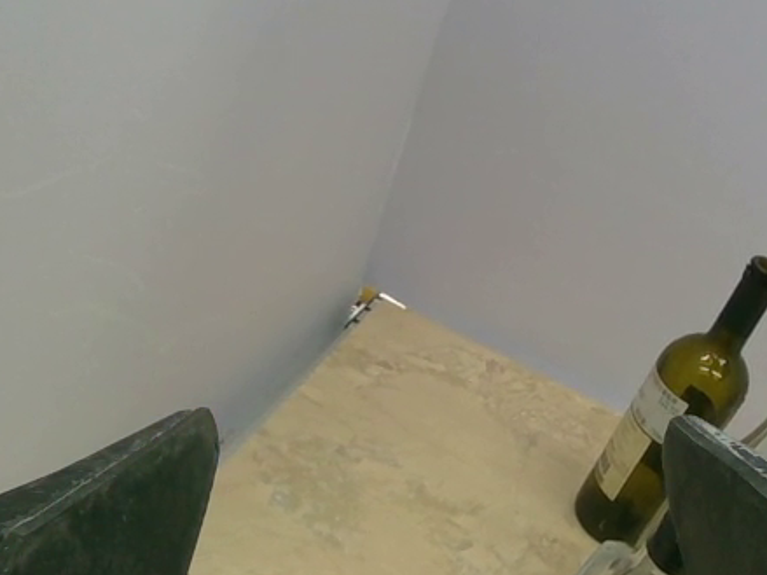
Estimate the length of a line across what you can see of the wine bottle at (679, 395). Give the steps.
Physical span ~ 7.0 cm
Edge pixels: (648, 375), (724, 425)
Apparent span = sqrt((724 - 648)**2 + (425 - 375)**2) = 91 px
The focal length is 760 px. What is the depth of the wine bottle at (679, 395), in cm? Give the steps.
Distance from the camera = focal length * physical span / apparent span = 760 * 7.0 / 91 = 58.5 cm
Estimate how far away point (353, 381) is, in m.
0.75
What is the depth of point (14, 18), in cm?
30.4
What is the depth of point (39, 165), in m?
0.35
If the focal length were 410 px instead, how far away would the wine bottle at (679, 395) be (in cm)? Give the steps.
Distance from the camera = focal length * physical span / apparent span = 410 * 7.0 / 91 = 31.5 cm
